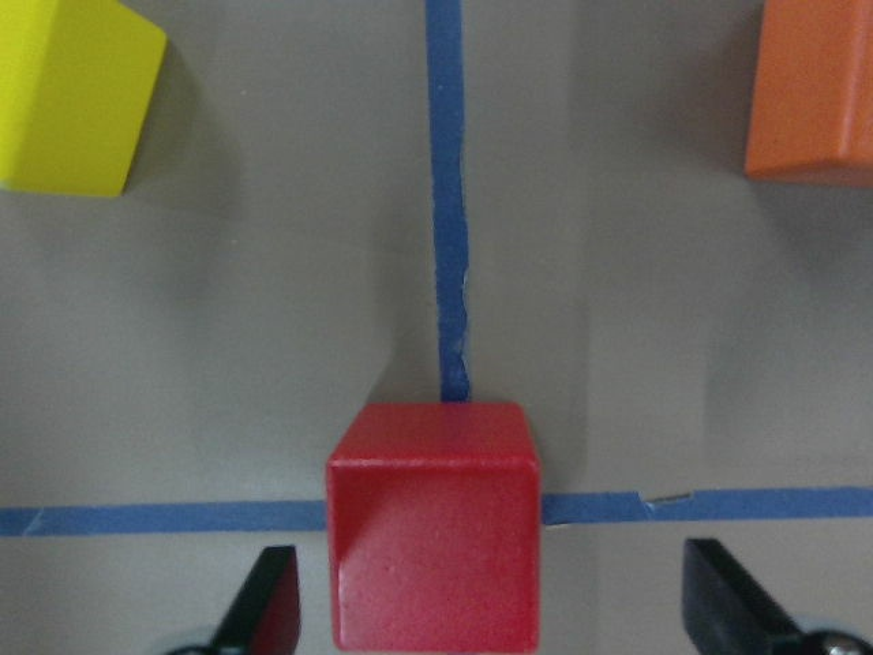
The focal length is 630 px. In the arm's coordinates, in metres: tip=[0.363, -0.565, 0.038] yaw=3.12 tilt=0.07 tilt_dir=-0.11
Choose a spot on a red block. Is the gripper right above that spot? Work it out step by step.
Red block: at (434, 483)
Where the gripper would land: (487, 560)
Offset right in the image ≈ -0.012 m
Offset up in the image ≈ 0.026 m
Image right, in the arm's axes = (cos(yaw), sin(yaw)) = (cos(3.12), sin(3.12)) = (-1.000, 0.022)
Image up, in the arm's axes = (-sin(yaw), cos(yaw)) = (-0.022, -1.000)
Move = offset right × image right + offset up × image up = -0.012 × (-1.000, 0.022) + 0.026 × (-0.022, -1.000) = (0.011, -0.026) m
New position = tip + move = (0.363, -0.565) + (0.011, -0.026) = (0.374, -0.591) m
Length of the move = √(0.011² + (-0.026)²) = 0.028 m
Lined up (within 0.02 m)? 0.028 ≥ 0.02, so no
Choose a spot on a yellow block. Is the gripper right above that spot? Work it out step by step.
Yellow block: at (79, 60)
Where the gripper would land: (487, 560)
Offset right in the image ≈ -0.093 m
Offset up in the image ≈ 0.123 m
Image right, in the arm's axes = (cos(yaw), sin(yaw)) = (cos(3.12), sin(3.12)) = (-1.000, 0.022)
Image up, in the arm's axes = (-sin(yaw), cos(yaw)) = (-0.022, -1.000)
Move = offset right × image right + offset up × image up = -0.093 × (-1.000, 0.022) + 0.123 × (-0.022, -1.000) = (0.090, -0.125) m
New position = tip + move = (0.363, -0.565) + (0.090, -0.125) = (0.453, -0.690) m
Length of the move = √(0.090² + (-0.125)²) = 0.154 m
Lined up (within 0.02 m)? 0.154 ≥ 0.02, so no
